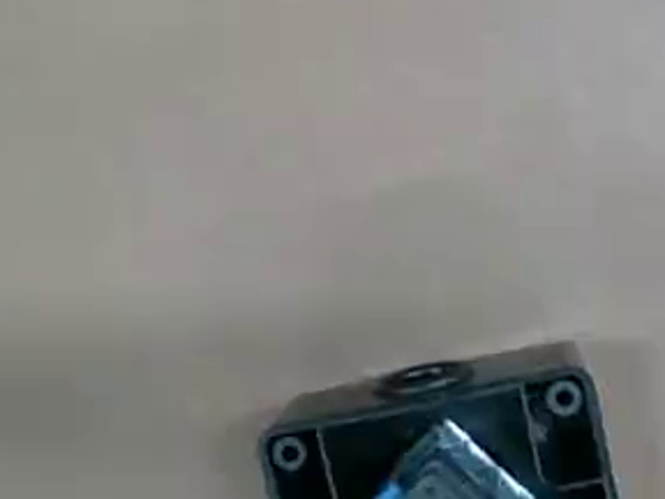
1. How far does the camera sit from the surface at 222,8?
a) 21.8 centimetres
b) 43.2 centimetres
a) 21.8 centimetres
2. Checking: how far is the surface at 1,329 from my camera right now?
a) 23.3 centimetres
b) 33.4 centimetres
a) 23.3 centimetres
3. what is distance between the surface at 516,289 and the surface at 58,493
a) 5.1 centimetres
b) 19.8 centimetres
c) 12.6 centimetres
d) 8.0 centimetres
c) 12.6 centimetres
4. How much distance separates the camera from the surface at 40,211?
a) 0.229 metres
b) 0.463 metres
a) 0.229 metres
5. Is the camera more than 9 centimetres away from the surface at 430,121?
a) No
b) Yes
b) Yes
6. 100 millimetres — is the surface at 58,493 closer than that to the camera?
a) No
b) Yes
a) No
